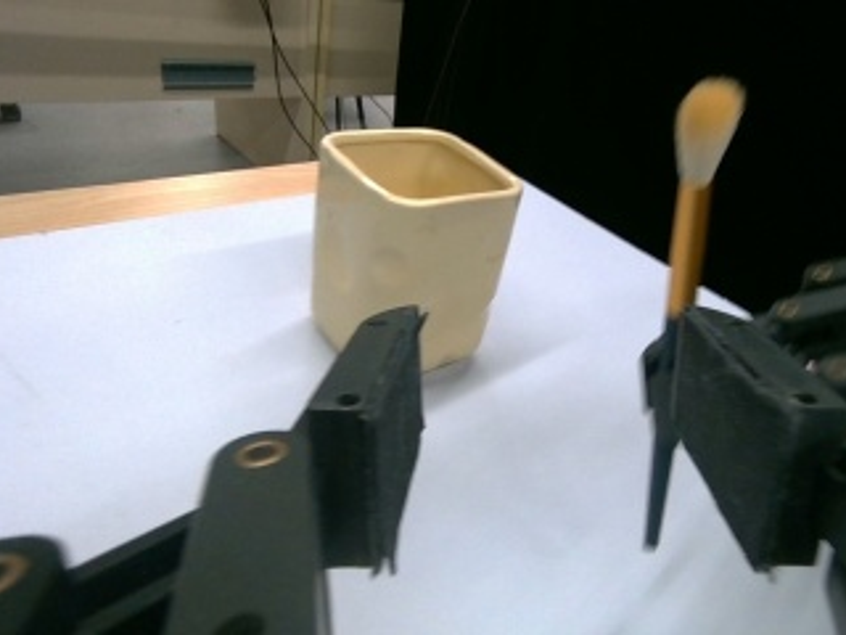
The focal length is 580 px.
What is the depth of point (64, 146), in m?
1.672
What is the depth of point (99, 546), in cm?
20.6
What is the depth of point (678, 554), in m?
0.258
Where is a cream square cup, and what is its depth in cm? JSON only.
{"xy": [442, 244], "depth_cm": 26.0}
